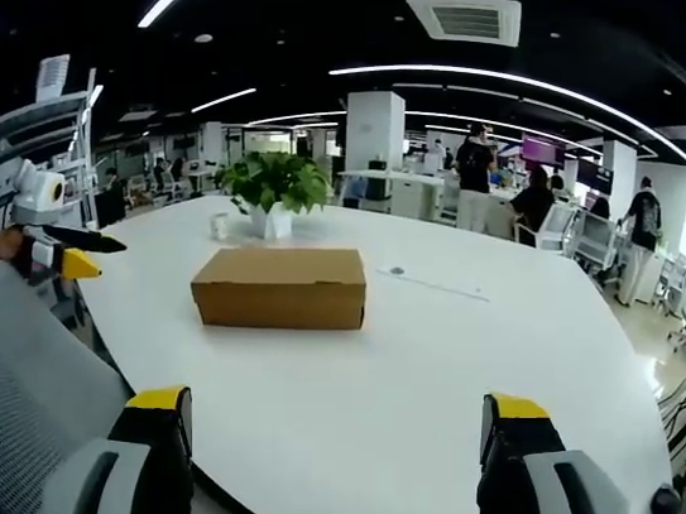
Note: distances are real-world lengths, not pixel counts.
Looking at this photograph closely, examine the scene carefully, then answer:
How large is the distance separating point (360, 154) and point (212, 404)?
587.0 cm

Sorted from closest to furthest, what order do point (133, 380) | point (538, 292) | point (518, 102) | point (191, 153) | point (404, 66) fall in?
point (133, 380), point (538, 292), point (404, 66), point (518, 102), point (191, 153)

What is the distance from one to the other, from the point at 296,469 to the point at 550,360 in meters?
0.447

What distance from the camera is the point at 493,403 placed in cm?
7.7

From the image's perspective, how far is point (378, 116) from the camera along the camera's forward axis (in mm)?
5178

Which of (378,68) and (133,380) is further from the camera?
(378,68)

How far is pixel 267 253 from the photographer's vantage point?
1.717 ft

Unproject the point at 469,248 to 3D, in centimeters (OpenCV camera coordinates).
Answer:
(45.4, -3.5, 88.6)

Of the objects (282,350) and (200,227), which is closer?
(282,350)

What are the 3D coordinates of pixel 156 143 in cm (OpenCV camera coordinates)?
(-442.4, -279.0, 481.2)

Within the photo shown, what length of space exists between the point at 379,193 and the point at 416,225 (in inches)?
158.28

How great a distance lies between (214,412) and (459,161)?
3.063m

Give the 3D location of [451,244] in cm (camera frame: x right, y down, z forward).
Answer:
(39.3, -4.8, 91.2)

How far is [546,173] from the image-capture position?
2.029m

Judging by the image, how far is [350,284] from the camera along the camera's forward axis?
41.4cm

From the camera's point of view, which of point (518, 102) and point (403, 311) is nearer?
point (403, 311)

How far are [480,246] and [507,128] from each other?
21.053ft

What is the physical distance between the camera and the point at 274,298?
0.419 meters

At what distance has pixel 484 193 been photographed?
2.581 m

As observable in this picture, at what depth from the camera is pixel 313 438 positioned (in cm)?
25.2

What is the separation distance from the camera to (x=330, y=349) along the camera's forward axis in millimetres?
403

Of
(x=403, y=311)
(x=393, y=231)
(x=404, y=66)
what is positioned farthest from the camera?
(x=404, y=66)

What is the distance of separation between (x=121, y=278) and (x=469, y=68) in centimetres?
458.1
